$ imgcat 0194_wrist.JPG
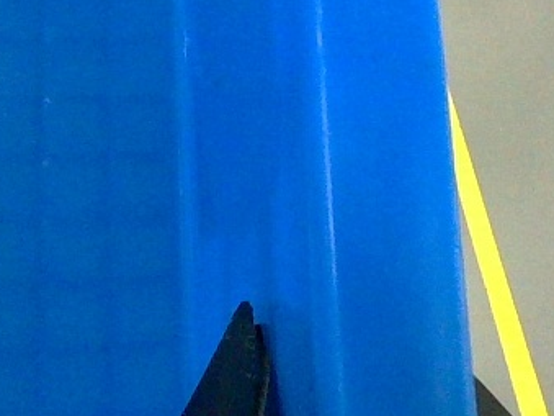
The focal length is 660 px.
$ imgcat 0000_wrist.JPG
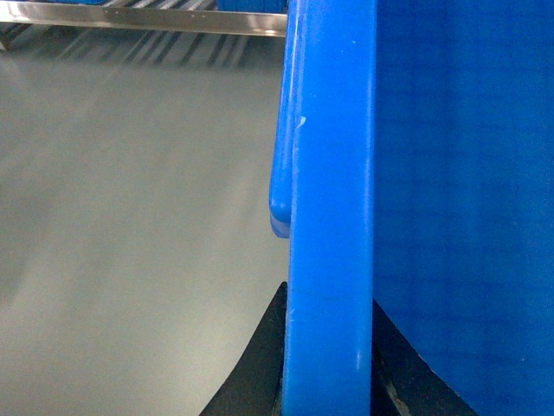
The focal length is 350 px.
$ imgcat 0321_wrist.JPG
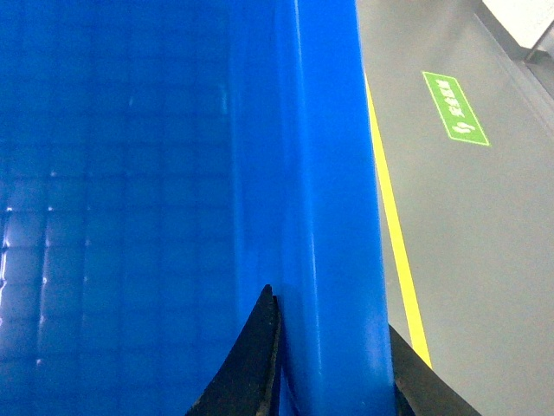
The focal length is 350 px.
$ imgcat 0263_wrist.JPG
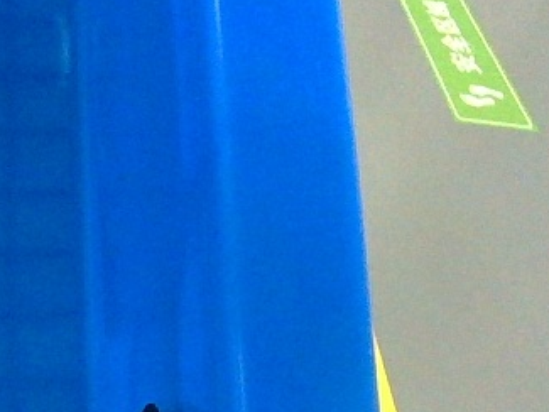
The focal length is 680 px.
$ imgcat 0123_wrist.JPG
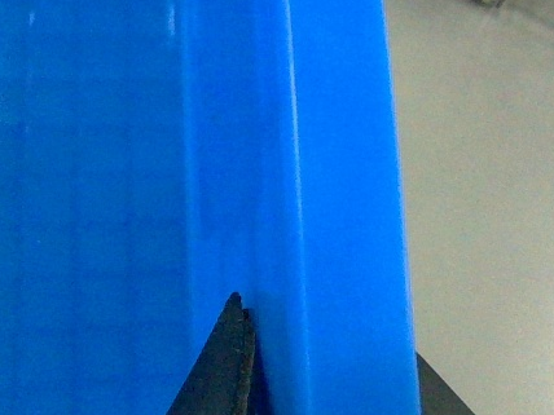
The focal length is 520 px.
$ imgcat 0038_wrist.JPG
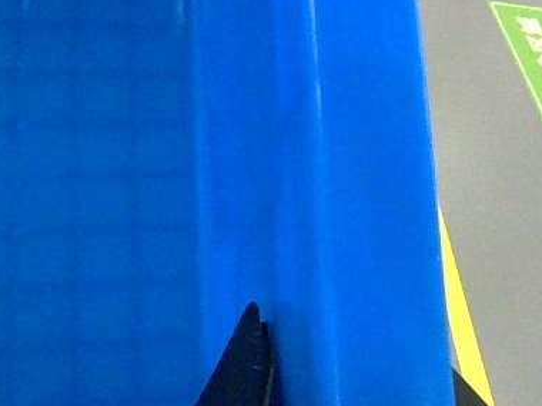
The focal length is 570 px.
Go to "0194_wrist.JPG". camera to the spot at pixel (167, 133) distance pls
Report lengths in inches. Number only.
8.7

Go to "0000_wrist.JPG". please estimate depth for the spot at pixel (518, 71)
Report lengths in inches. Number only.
9.1

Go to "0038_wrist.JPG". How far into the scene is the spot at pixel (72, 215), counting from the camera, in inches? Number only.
8.3

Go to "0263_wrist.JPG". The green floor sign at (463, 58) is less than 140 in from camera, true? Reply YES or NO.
YES

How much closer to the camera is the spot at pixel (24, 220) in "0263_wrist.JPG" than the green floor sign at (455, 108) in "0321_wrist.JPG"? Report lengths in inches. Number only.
70.6

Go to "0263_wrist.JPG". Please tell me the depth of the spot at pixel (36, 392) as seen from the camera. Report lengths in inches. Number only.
7.8

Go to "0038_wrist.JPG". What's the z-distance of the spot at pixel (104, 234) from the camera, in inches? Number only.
8.4

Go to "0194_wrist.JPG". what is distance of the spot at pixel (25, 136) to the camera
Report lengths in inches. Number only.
8.4

